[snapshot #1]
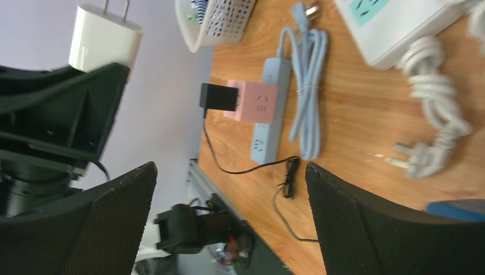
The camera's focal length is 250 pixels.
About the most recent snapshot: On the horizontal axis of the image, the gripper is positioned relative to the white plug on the right.
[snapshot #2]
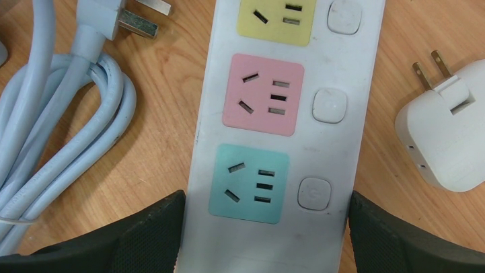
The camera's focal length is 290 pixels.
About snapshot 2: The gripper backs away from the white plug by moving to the left.
